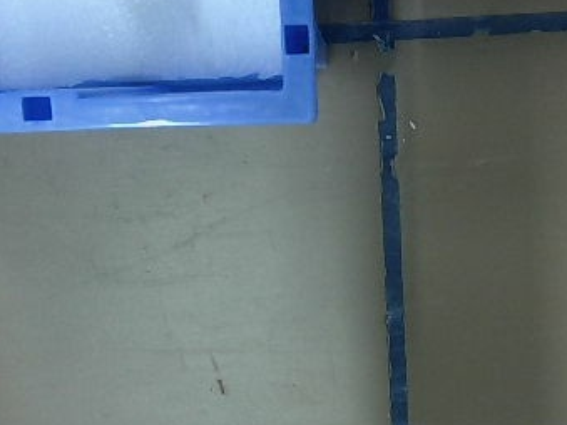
How far does point <265, 101> lie from the point of view of this shot, in cm? No need to be exact. -> Roughly 28 cm
How far is point <265, 101> away from point <556, 151>, in cm? No need to be exact. -> Roughly 20 cm
Can you tell how far point <127, 241> is from the camera, in cm? No need to be exact. -> Roughly 44 cm
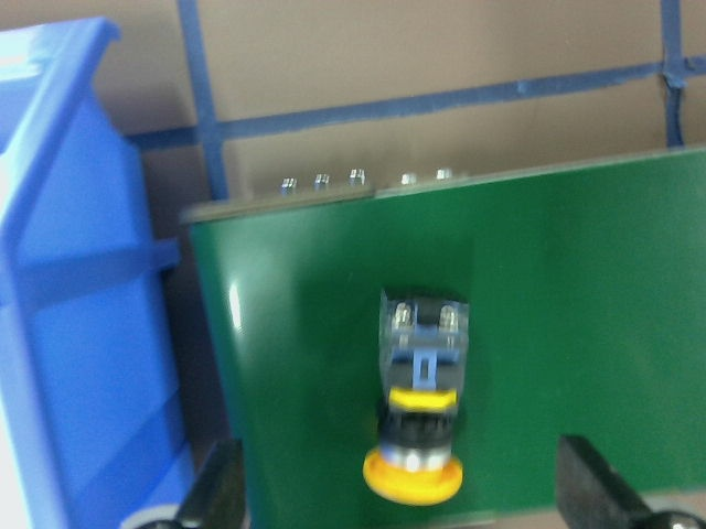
How far does point <307, 18> lie from the point of view of this shot, in cm? No need to be exact. -> Roughly 27 cm
How far is point <307, 18> away from point <288, 323>, in cm? No need to be exact. -> Roughly 16 cm
Can you tell how far point <617, 283> is from the camera, in cm? No need to be exact. -> Roughly 22 cm
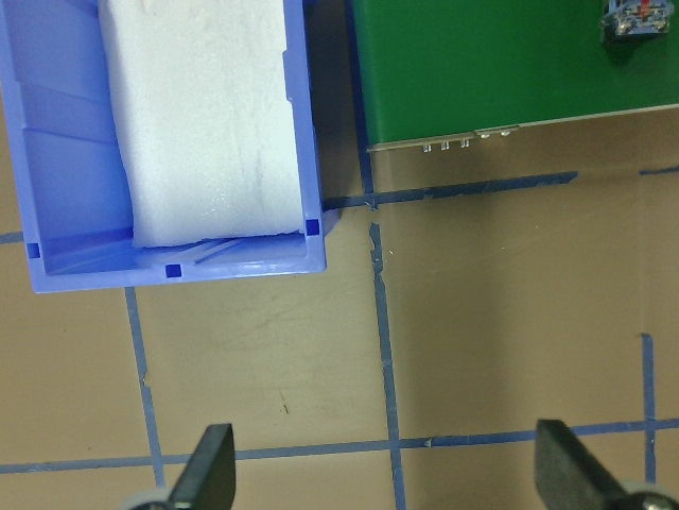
How far does point <65, 355> lie from the point of view of this shot, in cm? No need to be exact. -> Roughly 49 cm
How far is point <473, 413> away from point <65, 355>, in cm? No need to be exact. -> Roughly 41 cm
Can you tell how far point <398, 403> is from the camera, in cm? No need to be exact. -> Roughly 48 cm
